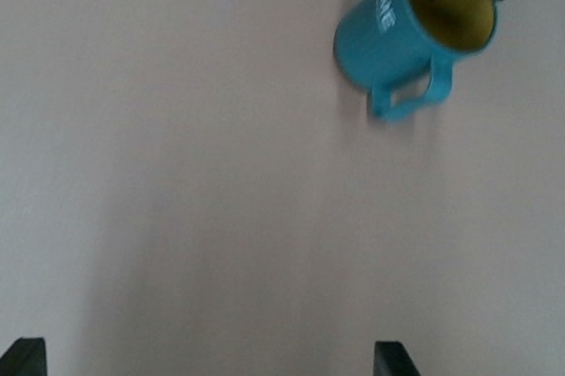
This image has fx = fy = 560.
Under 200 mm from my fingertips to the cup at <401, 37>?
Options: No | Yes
No

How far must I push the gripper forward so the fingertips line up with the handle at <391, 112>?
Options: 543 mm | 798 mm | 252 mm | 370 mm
252 mm

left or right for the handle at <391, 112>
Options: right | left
right

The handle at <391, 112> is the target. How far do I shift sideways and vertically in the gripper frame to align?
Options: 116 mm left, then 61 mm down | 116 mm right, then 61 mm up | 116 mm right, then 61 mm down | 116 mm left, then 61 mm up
116 mm right, then 61 mm up

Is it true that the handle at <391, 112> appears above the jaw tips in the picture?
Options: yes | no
yes

